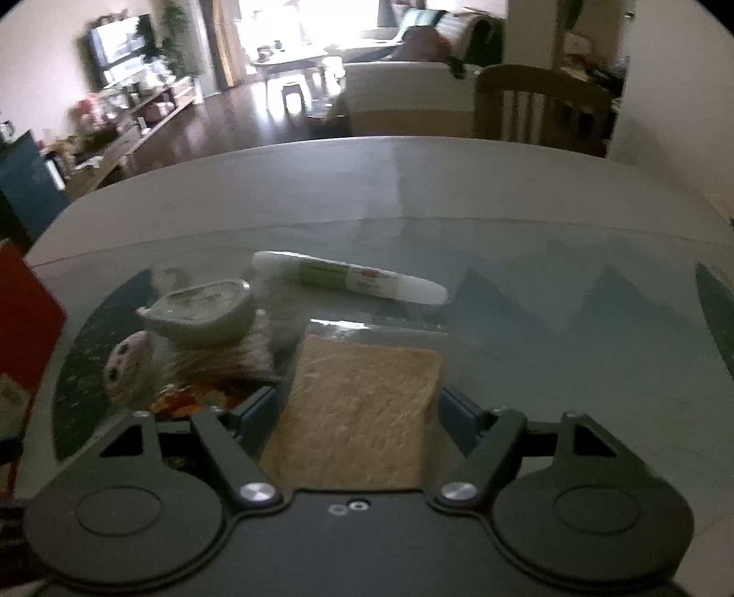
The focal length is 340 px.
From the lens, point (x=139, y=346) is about 18.4 centimetres away.
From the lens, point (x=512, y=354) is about 19.6 centimetres away.
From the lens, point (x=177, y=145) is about 246.0 centimetres away.
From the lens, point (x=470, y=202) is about 29.3 centimetres away.
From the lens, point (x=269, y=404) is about 11.0 centimetres away.
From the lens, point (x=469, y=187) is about 31.0 centimetres away.
